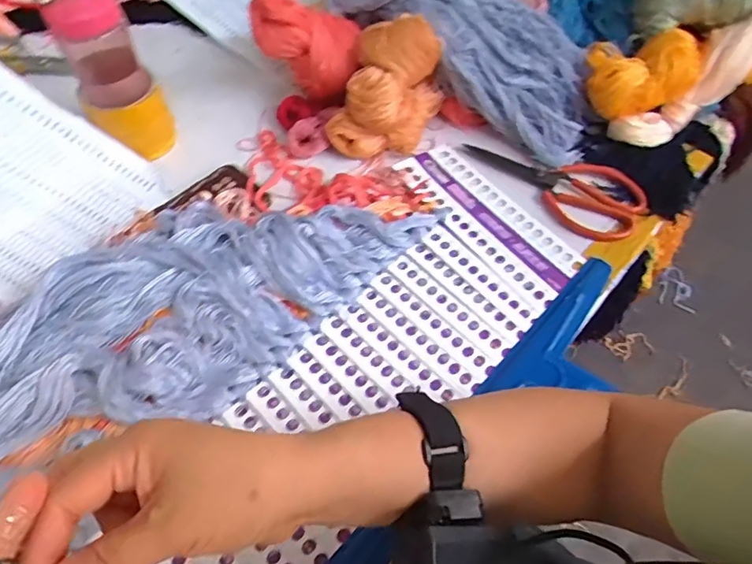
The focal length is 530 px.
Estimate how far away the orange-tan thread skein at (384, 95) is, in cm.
59.3
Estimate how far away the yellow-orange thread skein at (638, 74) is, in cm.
61.3
